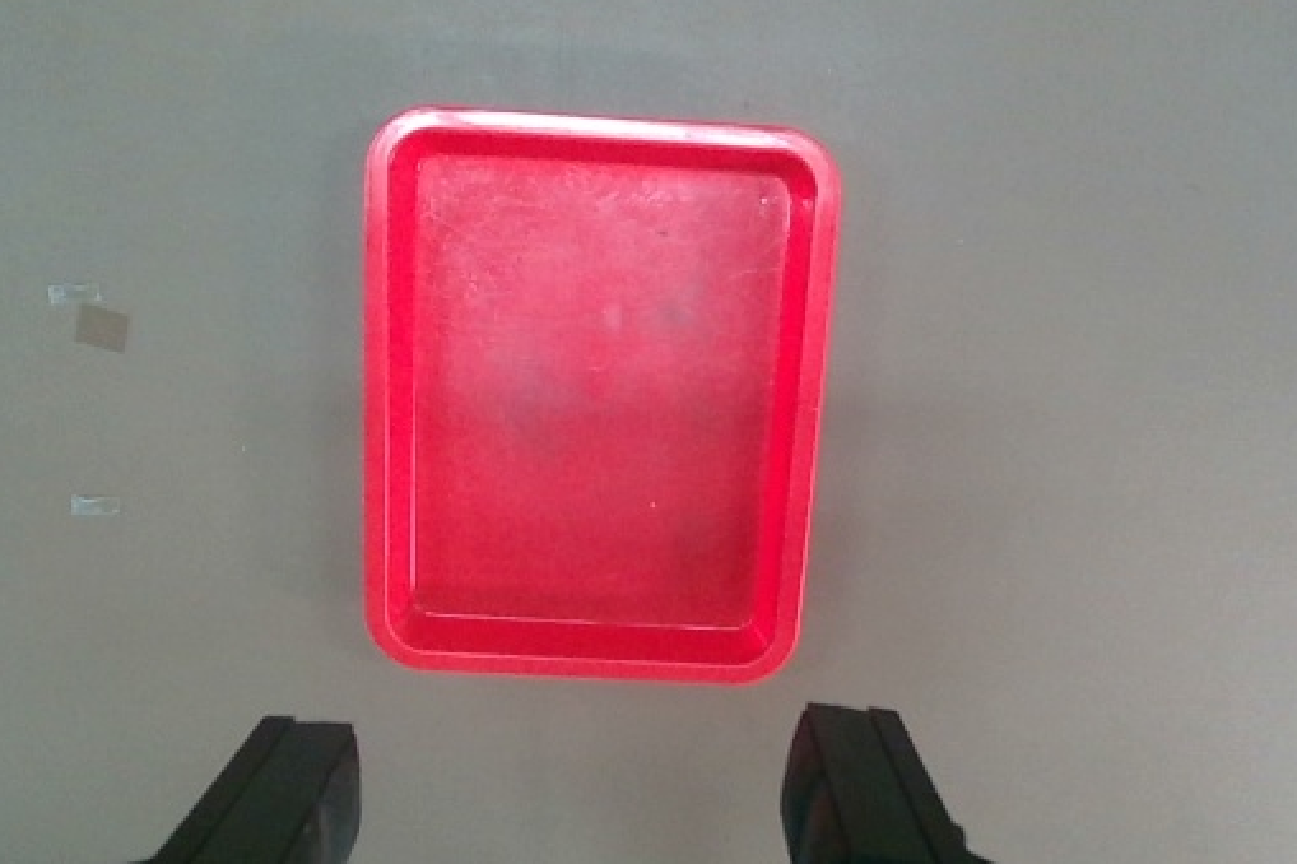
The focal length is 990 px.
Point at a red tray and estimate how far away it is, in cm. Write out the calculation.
Pixel: (600, 391)
Edge pixels: (575, 675), (606, 121)
Size in the image = √((606 − 575)² + (675 − 121)²) = 555 px
Actual size ≈ 32.7 cm
Distance = focal length × actual size / size in the image = 990 × 32.7 / 555 = 58.3 cm
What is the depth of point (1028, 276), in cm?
59.0
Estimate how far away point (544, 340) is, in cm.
59.1
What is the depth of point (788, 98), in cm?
56.7
